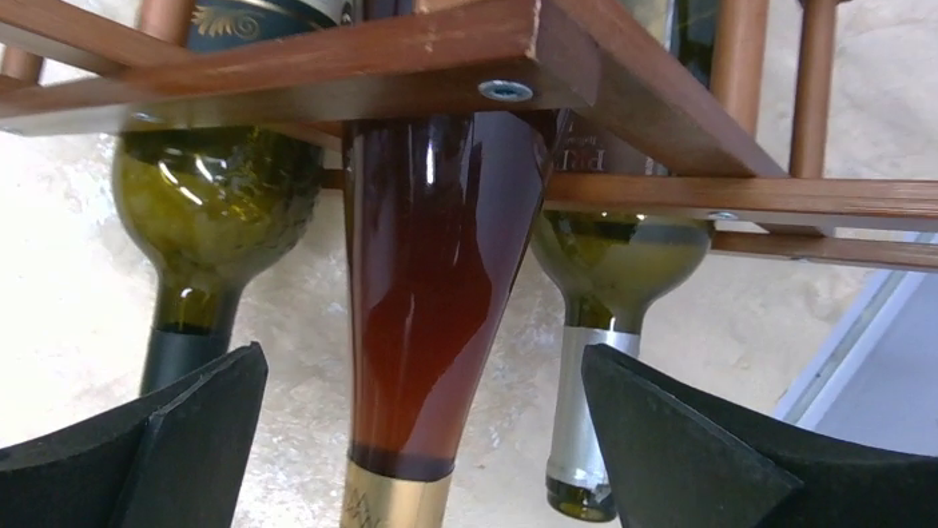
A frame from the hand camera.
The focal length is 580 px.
Query: Scanning the photo bottom row first and moving up, which gets encountered earlier, the wine bottle at pixel [448, 173] or the label at pixel [577, 468]?
Result: the label
Query: In a coordinate system for this image where y increases upward, would the label at pixel [577, 468] get a higher y value than the wine bottle at pixel [448, 173]?
Result: no
Query: Would the wine bottle at pixel [448, 173] need a longer hook than the label at pixel [577, 468] to pull it in to the camera?
Result: no
